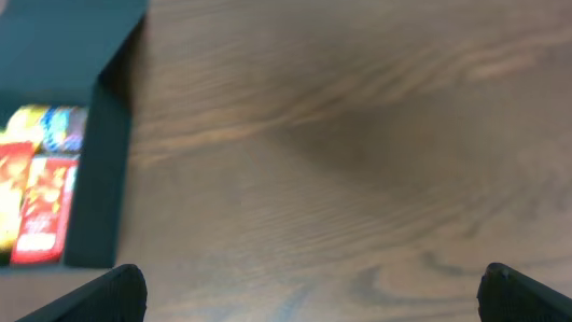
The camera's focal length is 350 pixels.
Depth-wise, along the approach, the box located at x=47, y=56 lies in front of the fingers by 32.9 centimeters.
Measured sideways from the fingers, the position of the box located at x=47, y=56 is 29.3 centimeters to the left.
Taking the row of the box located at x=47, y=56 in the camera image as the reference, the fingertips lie below it.
